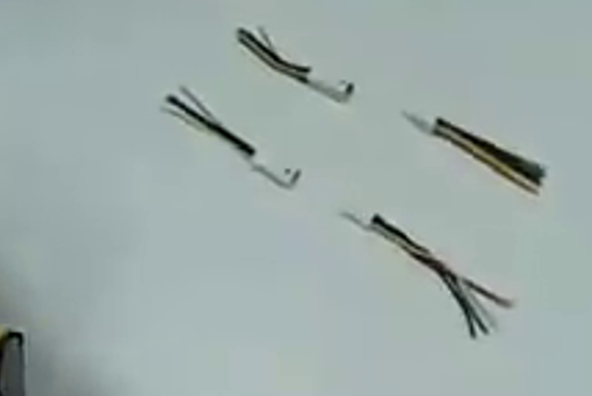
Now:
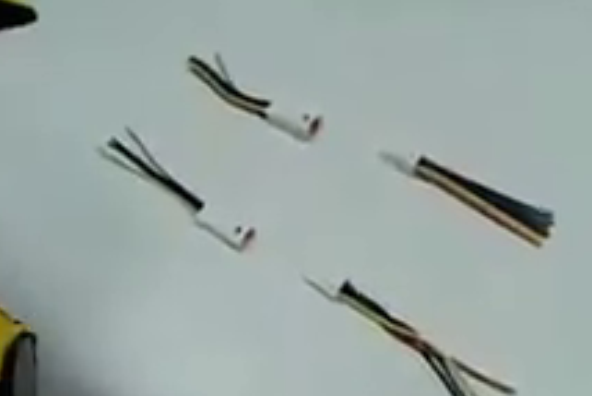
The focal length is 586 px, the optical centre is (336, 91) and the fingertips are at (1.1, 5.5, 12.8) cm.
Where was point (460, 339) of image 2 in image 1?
[468, 263]
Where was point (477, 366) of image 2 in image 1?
[483, 285]
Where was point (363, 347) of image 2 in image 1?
[387, 267]
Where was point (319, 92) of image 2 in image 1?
[353, 59]
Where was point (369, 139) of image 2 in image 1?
[395, 102]
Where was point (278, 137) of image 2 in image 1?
[317, 98]
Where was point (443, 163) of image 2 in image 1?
[457, 124]
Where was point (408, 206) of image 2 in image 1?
[427, 157]
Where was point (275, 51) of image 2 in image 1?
[315, 25]
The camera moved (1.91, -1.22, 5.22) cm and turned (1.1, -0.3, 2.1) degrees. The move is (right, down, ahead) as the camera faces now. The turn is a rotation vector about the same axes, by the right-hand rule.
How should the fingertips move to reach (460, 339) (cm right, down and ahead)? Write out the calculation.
Same point in image 1: (468, 263)
Lens distortion: too large to triangulate
Depth: about 20.7 cm
Right of the camera: about 4.7 cm
Down from the camera: about 9.5 cm
From the fingertips = (right, down, depth) - fingertips = (4.7, 9.5, 20.7) - (1.1, 5.5, 12.8) = (3.6, 4.0, 7.9) cm
Would closing now pinch that exact spot? no
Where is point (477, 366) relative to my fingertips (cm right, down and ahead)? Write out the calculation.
Same point in image 1: (483, 285)
Lens distortion: too large to triangulate
Depth: about 19.9 cm
Right of the camera: about 5.3 cm
Down from the camera: about 10.4 cm
From the fingertips = (right, down, depth) - fingertips = (5.3, 10.4, 19.9) - (1.1, 5.5, 12.8) = (4.2, 4.9, 7.1) cm
Would closing now pinch that exact spot? no
